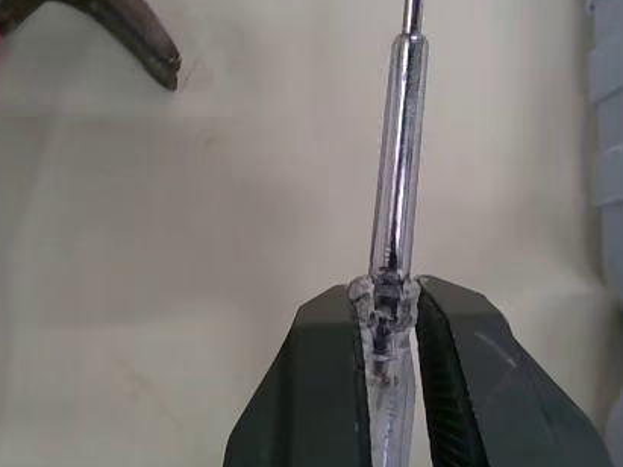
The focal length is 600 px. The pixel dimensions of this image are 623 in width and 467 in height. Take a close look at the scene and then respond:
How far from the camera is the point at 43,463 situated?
106 millimetres

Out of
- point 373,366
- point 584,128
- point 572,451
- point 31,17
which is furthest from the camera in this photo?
point 584,128

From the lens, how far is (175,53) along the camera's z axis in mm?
116

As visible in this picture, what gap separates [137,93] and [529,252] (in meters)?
0.092

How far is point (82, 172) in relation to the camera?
11.6cm

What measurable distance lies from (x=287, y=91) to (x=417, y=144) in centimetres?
3.4

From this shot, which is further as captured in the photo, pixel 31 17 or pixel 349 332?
pixel 31 17

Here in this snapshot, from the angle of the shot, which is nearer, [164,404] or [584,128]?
[164,404]

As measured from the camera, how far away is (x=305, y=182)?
0.412ft

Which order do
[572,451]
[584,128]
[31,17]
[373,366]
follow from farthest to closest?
[584,128]
[31,17]
[373,366]
[572,451]

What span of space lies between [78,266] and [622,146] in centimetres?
12.3

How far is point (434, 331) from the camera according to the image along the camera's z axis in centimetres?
8.3

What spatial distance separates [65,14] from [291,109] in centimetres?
4.8

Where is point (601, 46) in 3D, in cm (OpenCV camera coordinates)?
(7.3, -4.7, 14.6)

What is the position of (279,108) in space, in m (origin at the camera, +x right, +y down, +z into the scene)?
(-0.006, -0.026, 0.126)

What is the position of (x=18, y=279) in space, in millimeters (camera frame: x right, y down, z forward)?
(-53, 9, 110)

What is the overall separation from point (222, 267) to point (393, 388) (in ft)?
0.138

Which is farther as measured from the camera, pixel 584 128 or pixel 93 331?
pixel 584 128

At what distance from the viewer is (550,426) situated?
0.063 meters

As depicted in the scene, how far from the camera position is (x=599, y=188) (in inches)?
5.58

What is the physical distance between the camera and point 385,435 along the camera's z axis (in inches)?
3.87

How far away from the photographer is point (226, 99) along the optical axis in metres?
0.124
